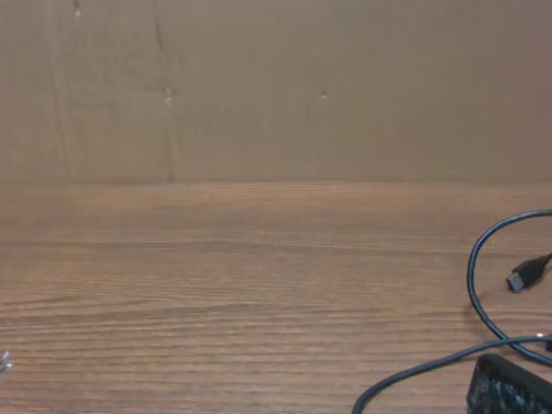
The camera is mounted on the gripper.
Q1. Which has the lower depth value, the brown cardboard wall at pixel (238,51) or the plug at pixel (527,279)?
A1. The plug

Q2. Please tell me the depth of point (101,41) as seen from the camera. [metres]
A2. 0.577 metres

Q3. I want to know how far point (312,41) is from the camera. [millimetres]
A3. 569 millimetres

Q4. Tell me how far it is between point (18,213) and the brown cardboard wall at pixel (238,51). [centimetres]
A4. 33.2 centimetres

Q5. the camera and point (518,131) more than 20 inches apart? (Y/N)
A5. Y

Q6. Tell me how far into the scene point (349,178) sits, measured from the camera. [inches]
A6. 25.2 inches

